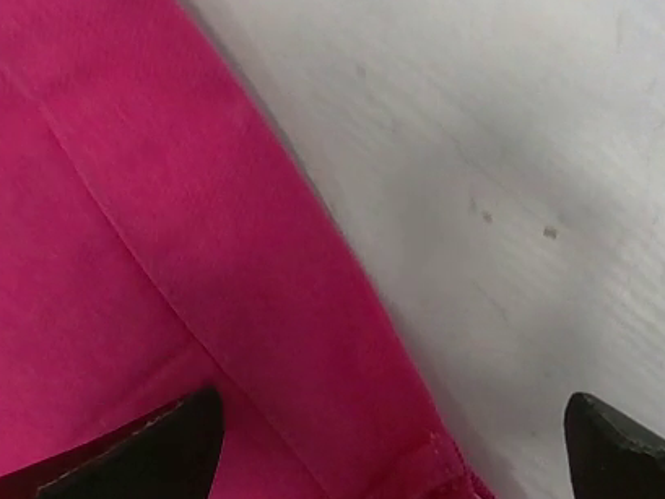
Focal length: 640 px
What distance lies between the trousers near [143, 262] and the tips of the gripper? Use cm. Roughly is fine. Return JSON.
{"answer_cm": 6}
